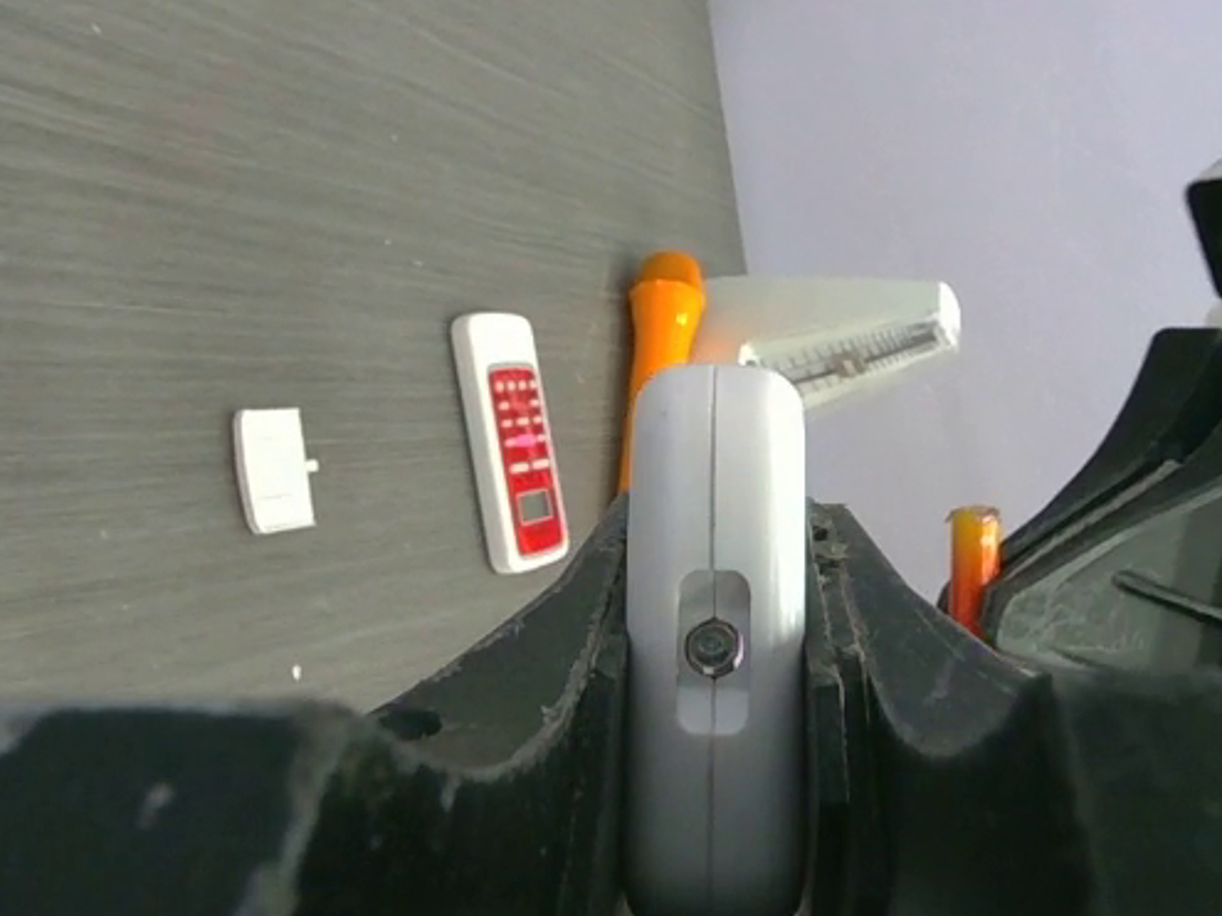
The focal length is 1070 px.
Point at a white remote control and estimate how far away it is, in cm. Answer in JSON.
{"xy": [490, 334], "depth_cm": 55.0}
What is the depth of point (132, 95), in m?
0.399
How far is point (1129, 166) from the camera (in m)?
0.839
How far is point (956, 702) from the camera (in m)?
0.075
